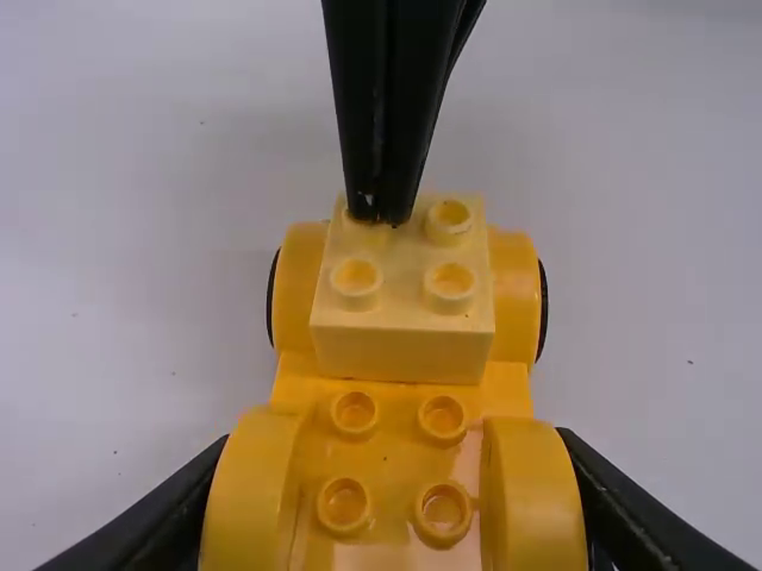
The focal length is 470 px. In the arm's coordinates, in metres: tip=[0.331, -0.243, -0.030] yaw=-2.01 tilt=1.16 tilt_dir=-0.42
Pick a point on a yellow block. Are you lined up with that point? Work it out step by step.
Yellow block: at (403, 303)
Where the gripper would land, going straight down: (393, 458)
Error right in the picture: about 0.004 m
Error up in the picture: about 0.017 m
Picture right, in the arm's axes = (cos(yaw), sin(yaw)) = (cos(-2.01), sin(-2.01)) = (-0.425, -0.905)
Picture up, in the arm's axes = (-sin(yaw), cos(yaw)) = (0.905, -0.425)
Move = error right * picture right + error up * picture up = 0.004 * (-0.425, -0.905) + 0.017 * (0.905, -0.425) = (0.014, -0.011) m
Goal = tip + move = (0.331, -0.243) + (0.014, -0.011) = (0.345, -0.254) m
Length of the move = sqrt(0.014^2 + (-0.011)^2) = 0.018 m
Lined up (within 0.02 m)? 0.018 < 0.02, so yes
